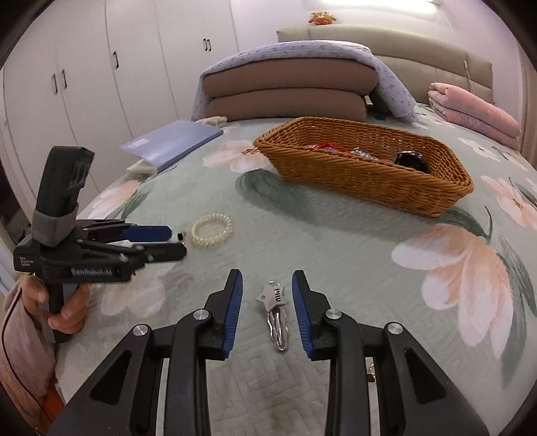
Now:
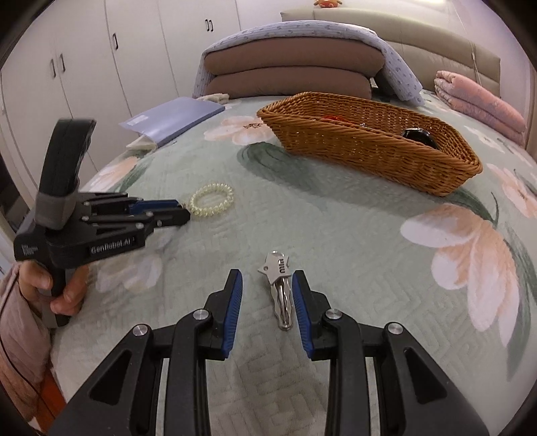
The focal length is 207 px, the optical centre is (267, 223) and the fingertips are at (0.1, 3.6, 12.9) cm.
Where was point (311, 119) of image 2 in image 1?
[305, 149]
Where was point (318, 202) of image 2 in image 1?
[312, 231]
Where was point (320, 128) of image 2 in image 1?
[313, 158]
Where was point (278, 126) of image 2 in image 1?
[273, 156]
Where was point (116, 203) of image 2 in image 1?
[113, 228]
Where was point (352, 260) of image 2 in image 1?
[344, 287]
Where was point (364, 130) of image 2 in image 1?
[357, 159]
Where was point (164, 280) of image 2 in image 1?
[169, 306]
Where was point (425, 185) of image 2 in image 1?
[417, 207]
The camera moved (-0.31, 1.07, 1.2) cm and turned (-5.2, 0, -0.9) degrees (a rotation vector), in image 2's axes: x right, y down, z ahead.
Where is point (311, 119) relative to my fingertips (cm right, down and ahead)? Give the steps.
Same point in image 1: (305, 149)
Lens distortion: too large to triangulate
Estimated depth ≈ 20.4 cm
Right of the camera ≈ 4.8 cm
Down from the camera ≈ -11.5 cm
Offset = (right, down, depth) − fingertips = (4.8, -11.5, 20.4) − (0.1, 3.6, 12.9) = (4.7, -15.1, 7.5) cm
If I closed now, would that point be between the fingertips? no
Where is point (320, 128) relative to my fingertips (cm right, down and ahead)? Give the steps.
Same point in image 1: (313, 158)
Lens distortion: too large to triangulate
Estimated depth ≈ 19.9 cm
Right of the camera ≈ 5.6 cm
Down from the camera ≈ -10.1 cm
Offset = (right, down, depth) − fingertips = (5.6, -10.1, 19.9) − (0.1, 3.6, 12.9) = (5.5, -13.7, 7.0) cm
If I closed now, would that point be between the fingertips? no
